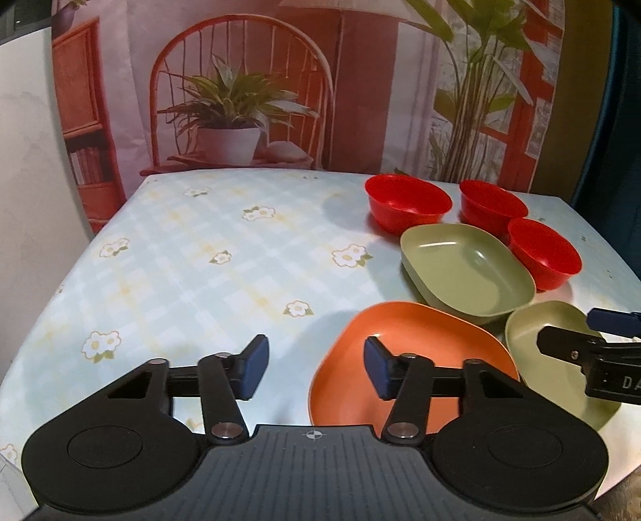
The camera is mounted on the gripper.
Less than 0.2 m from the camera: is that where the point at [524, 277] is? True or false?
False
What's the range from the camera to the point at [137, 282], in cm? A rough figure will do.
28 cm
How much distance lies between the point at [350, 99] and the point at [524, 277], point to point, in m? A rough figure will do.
0.42 m
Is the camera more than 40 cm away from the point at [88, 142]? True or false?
True
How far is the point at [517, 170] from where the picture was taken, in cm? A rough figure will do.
52 cm
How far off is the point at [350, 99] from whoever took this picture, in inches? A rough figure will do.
19 in
